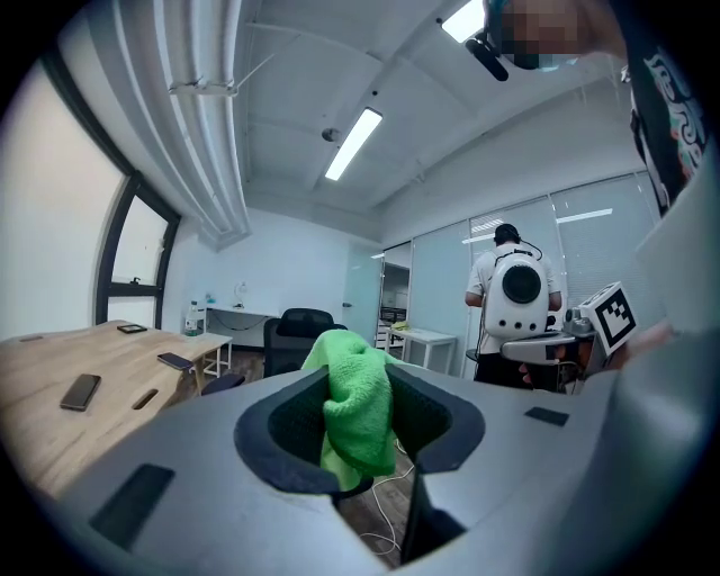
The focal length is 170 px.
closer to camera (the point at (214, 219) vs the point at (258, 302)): The point at (214, 219).
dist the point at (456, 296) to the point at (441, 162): 7.8 ft.
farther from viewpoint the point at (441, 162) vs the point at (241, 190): The point at (441, 162).
